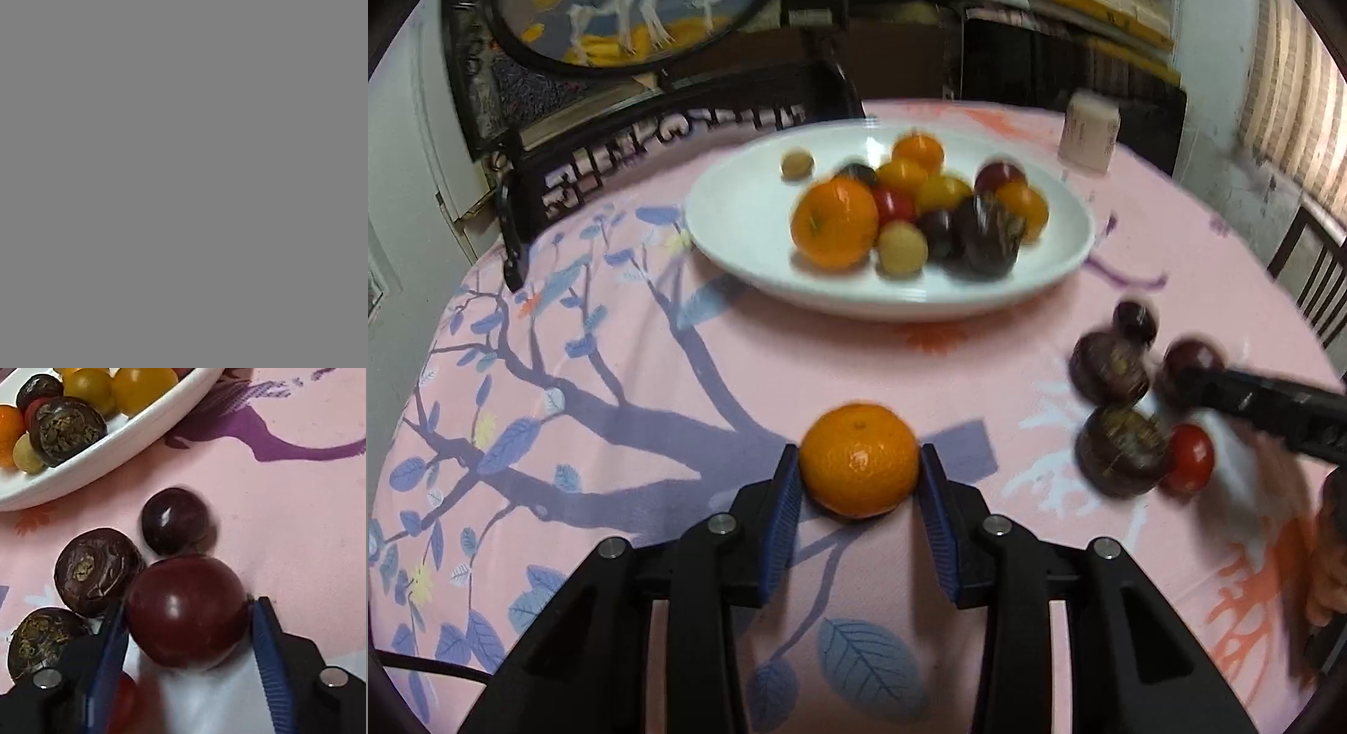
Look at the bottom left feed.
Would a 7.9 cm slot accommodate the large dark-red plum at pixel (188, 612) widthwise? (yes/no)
yes
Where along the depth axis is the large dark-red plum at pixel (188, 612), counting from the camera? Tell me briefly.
The large dark-red plum at pixel (188, 612) has a depth from the camera of 10.5 cm.
